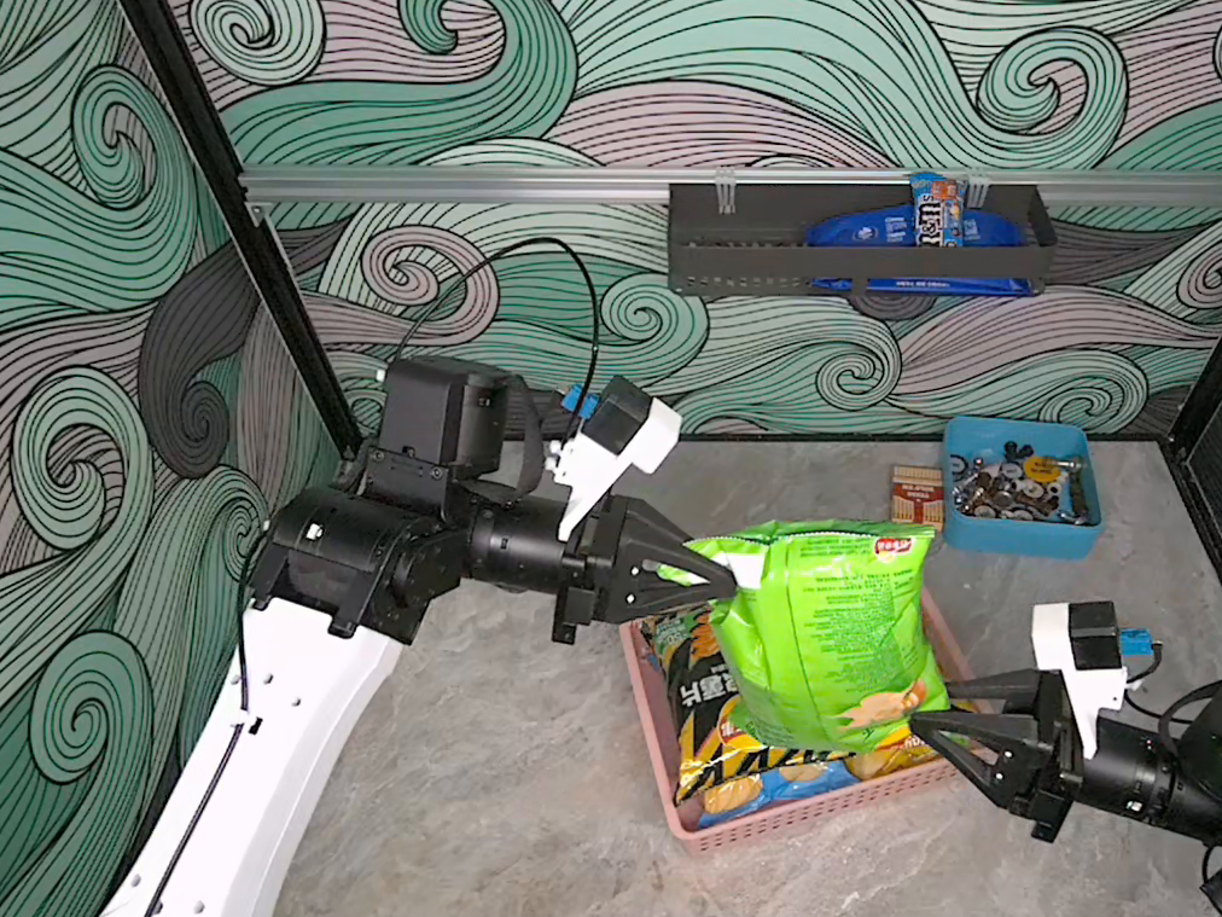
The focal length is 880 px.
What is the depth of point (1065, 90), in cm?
91.2
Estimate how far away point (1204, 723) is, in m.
0.490
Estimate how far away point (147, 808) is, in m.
0.851
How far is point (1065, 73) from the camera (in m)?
0.898
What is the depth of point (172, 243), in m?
0.893
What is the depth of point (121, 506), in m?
0.815
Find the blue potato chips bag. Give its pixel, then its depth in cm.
(785, 788), 86.6 cm
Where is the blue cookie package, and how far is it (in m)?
(876, 227), 0.947 m
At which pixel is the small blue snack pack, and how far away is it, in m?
(937, 202), 0.926 m
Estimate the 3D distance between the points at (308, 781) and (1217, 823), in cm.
50.5
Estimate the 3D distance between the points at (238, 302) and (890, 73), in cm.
77.0
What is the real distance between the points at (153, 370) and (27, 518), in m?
0.214
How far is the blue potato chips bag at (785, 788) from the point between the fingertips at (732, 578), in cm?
40.5
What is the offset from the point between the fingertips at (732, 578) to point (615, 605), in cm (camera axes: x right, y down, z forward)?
-7.0, 1.6, -1.2
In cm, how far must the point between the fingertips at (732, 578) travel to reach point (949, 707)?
17.2
